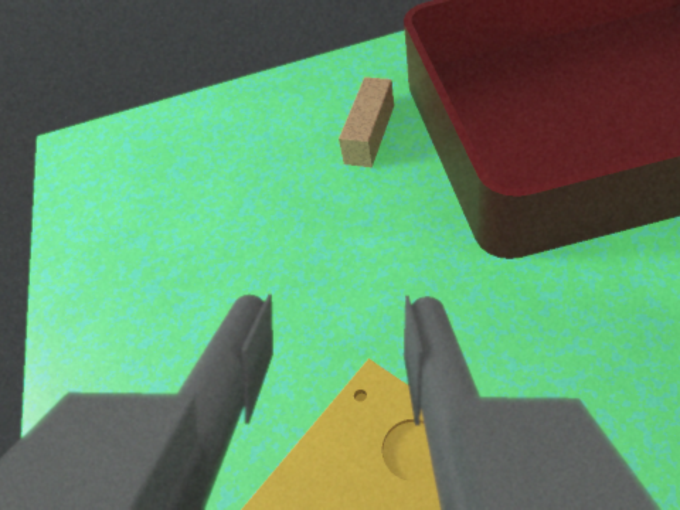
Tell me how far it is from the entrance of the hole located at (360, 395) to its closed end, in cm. 0.6
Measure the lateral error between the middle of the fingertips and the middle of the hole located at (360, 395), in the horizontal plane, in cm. 6.4
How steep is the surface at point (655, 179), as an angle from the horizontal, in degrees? 90
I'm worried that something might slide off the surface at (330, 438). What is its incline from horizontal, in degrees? 0
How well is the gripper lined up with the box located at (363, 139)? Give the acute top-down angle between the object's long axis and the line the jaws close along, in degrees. 75
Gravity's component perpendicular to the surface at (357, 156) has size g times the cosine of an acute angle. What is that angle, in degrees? 90
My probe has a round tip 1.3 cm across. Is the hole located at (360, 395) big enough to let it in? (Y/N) N
